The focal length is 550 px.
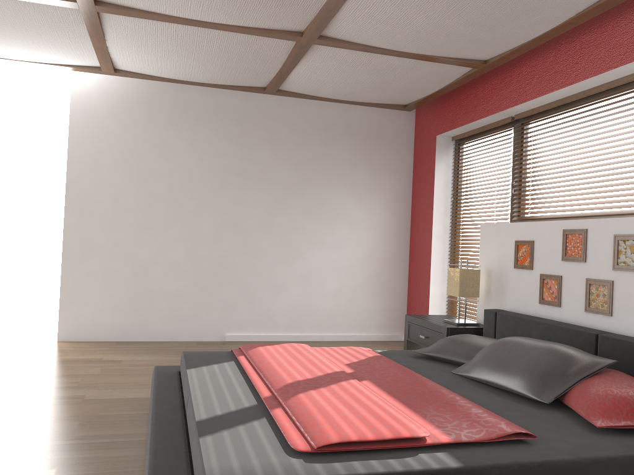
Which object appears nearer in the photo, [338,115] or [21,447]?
[21,447]

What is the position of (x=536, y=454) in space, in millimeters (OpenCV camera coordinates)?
(724, 718, 1811)

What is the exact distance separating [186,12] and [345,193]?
2.72m

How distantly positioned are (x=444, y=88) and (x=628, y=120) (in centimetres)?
165

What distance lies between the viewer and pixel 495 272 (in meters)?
4.16

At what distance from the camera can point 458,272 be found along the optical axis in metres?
4.10

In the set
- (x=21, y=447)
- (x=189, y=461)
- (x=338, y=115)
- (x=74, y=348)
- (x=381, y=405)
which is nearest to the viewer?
(x=189, y=461)

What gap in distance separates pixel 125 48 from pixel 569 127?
10.8 feet

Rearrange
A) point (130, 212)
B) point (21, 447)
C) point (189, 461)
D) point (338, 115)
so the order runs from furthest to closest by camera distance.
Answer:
point (338, 115)
point (130, 212)
point (21, 447)
point (189, 461)

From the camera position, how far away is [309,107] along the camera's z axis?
5.56 meters

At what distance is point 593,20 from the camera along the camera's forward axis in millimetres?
3450

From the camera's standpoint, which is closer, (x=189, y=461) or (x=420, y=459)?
(x=420, y=459)

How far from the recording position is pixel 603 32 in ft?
11.0

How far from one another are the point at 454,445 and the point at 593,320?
177 cm

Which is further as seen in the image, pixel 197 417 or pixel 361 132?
pixel 361 132

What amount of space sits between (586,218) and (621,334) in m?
0.93

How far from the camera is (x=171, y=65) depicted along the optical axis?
431 cm

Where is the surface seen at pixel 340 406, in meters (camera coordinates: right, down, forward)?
(0.09, 0.64, 2.09)

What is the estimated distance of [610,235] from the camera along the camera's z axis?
3.11 metres

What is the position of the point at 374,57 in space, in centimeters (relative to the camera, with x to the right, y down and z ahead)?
(42, -132, 401)

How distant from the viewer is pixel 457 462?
172 centimetres

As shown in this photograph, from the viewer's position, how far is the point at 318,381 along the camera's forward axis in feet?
8.06

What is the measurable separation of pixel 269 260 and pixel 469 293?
6.92 feet
